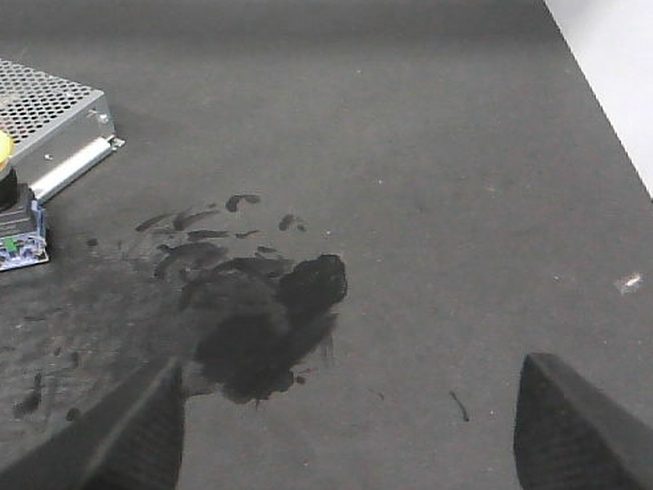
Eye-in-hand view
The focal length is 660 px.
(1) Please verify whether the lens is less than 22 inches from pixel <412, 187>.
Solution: Yes
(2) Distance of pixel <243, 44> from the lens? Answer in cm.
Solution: 58.7 centimeters
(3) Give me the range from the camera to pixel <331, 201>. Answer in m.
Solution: 0.429 meters
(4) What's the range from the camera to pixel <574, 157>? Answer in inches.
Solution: 18.1 inches
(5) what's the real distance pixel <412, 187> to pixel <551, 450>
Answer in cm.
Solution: 34.5 centimeters
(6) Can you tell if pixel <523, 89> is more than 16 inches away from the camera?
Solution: Yes
